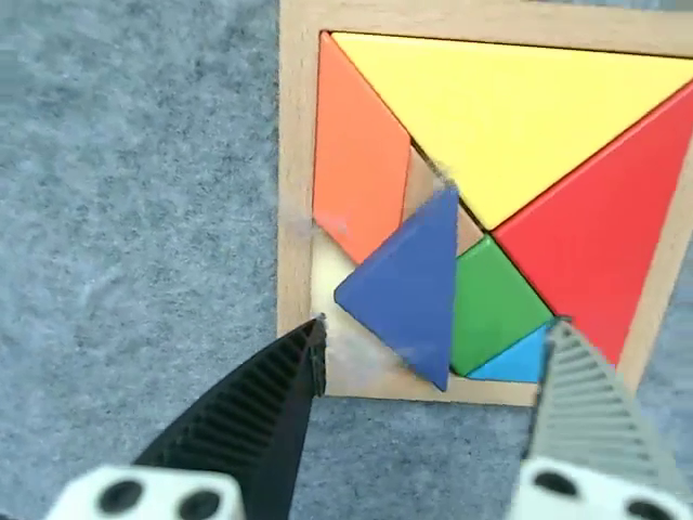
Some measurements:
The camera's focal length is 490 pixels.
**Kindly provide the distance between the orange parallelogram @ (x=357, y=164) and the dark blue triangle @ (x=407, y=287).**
1.5 in

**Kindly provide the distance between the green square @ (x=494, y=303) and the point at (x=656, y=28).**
3.3 in

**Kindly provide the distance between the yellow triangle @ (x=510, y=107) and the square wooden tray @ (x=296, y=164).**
2.3 in

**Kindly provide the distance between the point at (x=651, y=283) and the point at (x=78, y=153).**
6.8 in

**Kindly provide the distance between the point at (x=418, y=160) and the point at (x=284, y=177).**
1.5 in

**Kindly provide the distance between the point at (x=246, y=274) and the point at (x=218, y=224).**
0.7 in

